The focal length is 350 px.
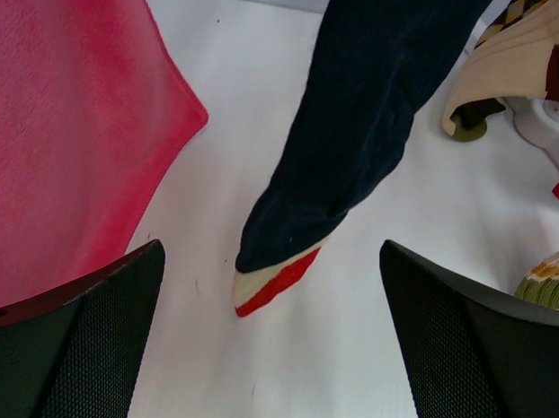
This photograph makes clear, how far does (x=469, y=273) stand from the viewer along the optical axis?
0.289 meters

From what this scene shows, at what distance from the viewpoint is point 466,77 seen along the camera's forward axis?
1.083 ft

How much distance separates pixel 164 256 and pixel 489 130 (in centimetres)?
36.9

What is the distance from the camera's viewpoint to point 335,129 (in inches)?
3.75

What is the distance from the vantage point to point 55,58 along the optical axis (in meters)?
0.171

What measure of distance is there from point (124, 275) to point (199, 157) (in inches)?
8.60

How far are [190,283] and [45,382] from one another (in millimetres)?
189

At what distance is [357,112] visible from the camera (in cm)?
9.2

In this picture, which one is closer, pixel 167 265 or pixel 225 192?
pixel 167 265

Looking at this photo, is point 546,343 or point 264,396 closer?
point 546,343

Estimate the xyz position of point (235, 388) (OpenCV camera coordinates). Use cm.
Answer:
(-2.9, 11.8, 22.9)

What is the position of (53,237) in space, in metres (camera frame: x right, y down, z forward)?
(-0.134, 0.017, 0.206)

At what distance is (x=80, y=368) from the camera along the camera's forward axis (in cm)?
8.6

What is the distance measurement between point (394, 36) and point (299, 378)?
0.218m

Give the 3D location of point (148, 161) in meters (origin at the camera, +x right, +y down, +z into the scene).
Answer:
(-0.106, -0.039, 0.285)

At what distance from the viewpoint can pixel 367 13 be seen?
8.0 centimetres

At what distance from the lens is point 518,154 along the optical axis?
0.361 m

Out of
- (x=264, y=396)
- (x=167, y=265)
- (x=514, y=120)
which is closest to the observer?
(x=264, y=396)

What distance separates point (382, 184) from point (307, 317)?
143 mm

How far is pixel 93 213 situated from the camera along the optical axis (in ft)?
0.812

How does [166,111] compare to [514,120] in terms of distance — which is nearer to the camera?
[166,111]

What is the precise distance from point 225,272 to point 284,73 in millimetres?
233

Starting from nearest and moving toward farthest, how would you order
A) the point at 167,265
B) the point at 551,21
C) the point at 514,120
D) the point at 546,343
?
1. the point at 546,343
2. the point at 167,265
3. the point at 551,21
4. the point at 514,120
